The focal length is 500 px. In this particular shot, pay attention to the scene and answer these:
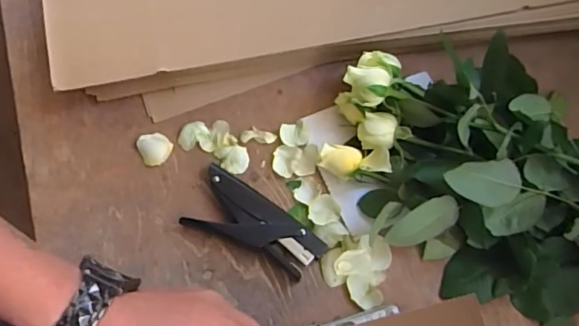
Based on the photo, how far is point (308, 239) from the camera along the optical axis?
527mm

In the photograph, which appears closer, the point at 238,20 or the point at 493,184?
the point at 493,184

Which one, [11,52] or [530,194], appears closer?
[530,194]

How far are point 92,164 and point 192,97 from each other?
13.7 cm

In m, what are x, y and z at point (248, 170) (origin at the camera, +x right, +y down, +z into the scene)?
(-0.047, 0.008, 0.572)

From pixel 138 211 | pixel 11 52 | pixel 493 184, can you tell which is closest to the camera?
pixel 493 184

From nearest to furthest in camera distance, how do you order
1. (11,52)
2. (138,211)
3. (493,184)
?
1. (493,184)
2. (138,211)
3. (11,52)

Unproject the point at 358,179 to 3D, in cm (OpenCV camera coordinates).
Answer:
(7.8, 1.8, 56.5)

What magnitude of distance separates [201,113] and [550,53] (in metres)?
0.443

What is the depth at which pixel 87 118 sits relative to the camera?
58.1 centimetres

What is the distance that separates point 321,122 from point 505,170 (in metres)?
0.207

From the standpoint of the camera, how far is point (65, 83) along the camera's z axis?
53.2cm

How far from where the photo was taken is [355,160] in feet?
1.787

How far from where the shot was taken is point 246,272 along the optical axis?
535 mm

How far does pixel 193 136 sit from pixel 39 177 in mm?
172

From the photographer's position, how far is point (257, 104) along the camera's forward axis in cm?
59.7

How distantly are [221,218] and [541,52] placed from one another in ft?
1.469

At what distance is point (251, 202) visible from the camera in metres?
0.539

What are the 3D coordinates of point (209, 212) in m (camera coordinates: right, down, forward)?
(-0.087, 0.055, 0.551)

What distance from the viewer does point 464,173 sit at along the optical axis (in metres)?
0.479

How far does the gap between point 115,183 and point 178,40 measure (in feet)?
0.566

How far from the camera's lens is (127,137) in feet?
1.890

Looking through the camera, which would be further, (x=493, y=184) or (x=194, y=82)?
(x=194, y=82)
